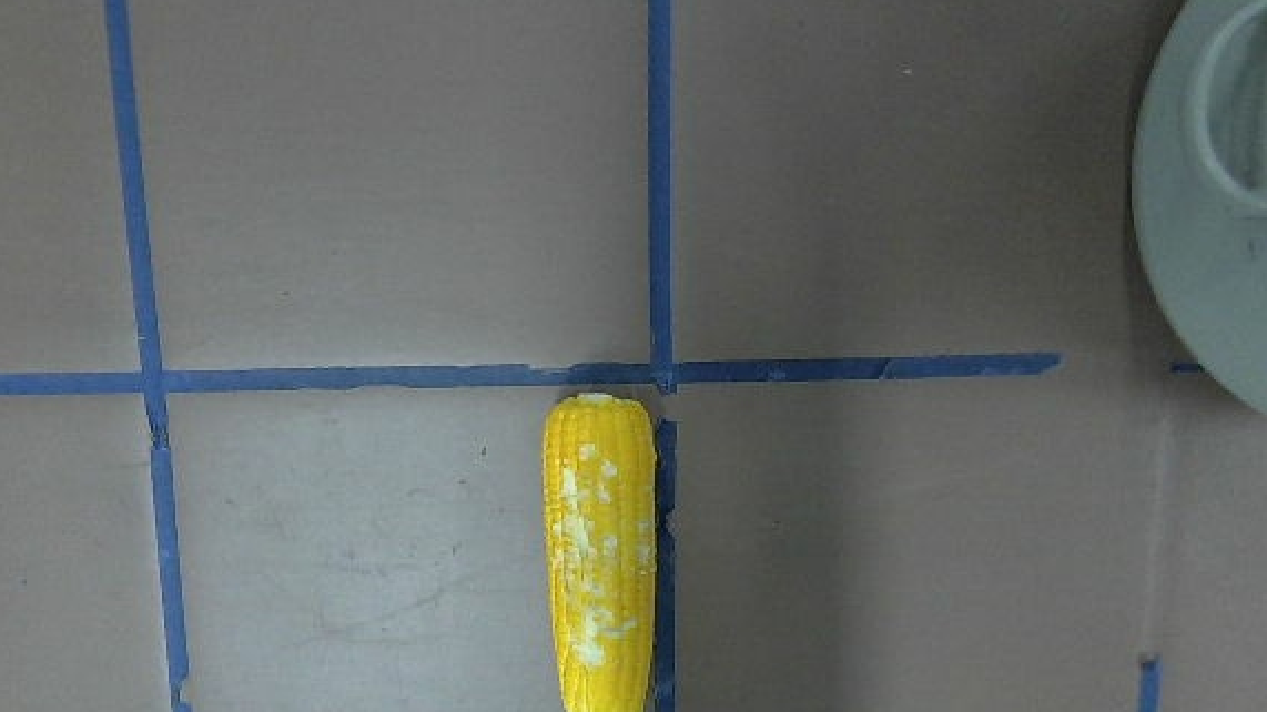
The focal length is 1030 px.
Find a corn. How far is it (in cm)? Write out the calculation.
Location: (600, 458)
Opposite edges: (551, 586), (653, 586)
Span in pixels = 653 − 551 = 102 px
Actual span ≈ 4.5 cm
Depth = focal length × actual span ÷ span in pixels = 1030 × 4.5 ÷ 102 = 45.4 cm
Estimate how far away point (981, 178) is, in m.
0.459
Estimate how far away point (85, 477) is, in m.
0.487
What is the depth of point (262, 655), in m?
0.503
